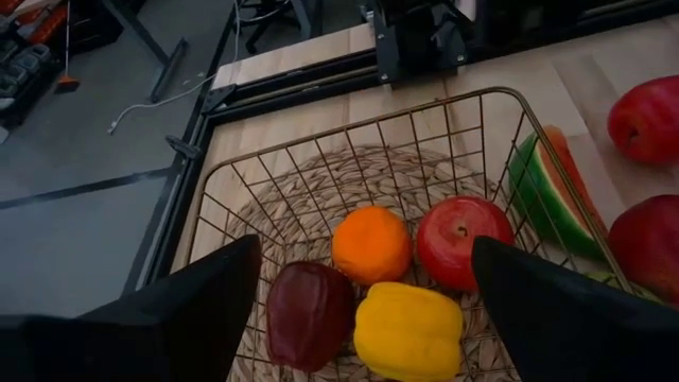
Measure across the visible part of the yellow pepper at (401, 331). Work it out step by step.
True size ≈ 8.0 cm
Opposite edges: (354, 330), (462, 334)
Size in the image = sqrt((462 - 354)^2 + (334 - 330)^2) = 108 px
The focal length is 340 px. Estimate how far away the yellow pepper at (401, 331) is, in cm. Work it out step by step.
Distance from the camera = focal length * true size / size in the image = 340 * 8.0 / 108 = 25.2 cm
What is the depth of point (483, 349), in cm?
29.0
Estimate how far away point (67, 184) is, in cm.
225.5
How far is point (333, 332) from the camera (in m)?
0.286
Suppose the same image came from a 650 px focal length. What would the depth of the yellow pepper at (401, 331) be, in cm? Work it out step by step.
Distance from the camera = focal length * true size / size in the image = 650 * 8.0 / 108 = 48.1 cm
